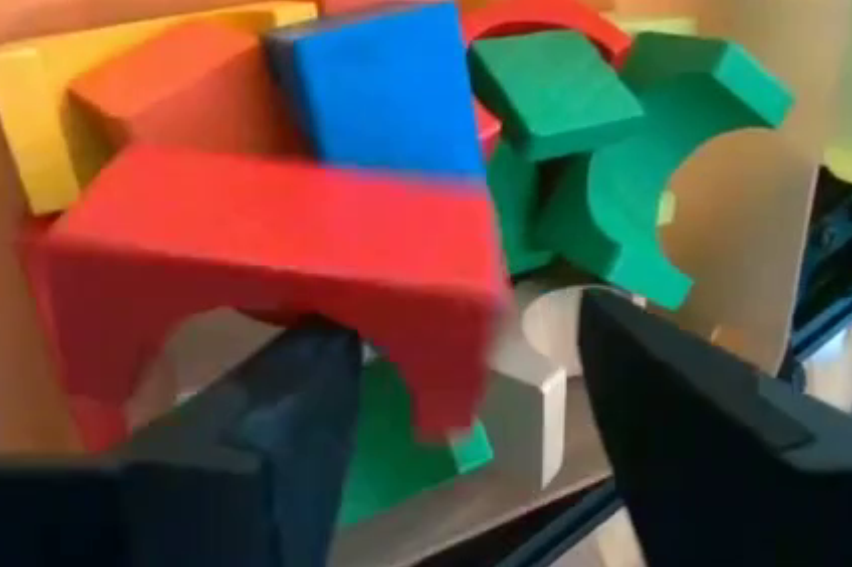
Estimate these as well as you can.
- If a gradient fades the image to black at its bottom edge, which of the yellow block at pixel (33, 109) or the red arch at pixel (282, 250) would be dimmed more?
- The red arch.
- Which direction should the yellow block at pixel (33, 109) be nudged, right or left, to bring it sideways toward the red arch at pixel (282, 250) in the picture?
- Right.
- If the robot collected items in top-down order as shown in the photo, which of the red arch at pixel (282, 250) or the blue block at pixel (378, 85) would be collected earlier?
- The blue block.
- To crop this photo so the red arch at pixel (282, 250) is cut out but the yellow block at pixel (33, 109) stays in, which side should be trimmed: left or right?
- Right.
